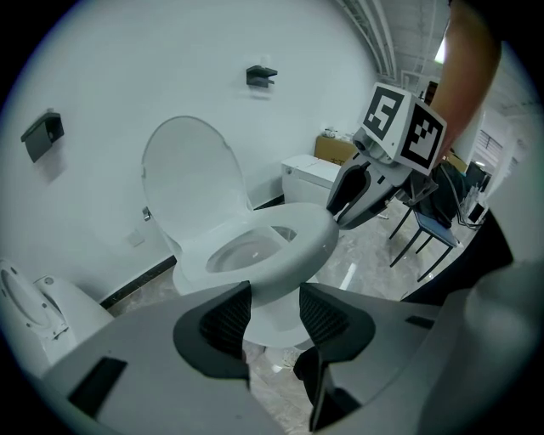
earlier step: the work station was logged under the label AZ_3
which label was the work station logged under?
it was AZ_3
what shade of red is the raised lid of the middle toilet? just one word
white
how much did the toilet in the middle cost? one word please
unknown
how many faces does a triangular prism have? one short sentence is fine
a triangular prism has five faces.
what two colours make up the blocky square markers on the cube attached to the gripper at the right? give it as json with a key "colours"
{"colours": ["black", "white"]}
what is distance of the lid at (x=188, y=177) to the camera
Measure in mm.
365 mm.
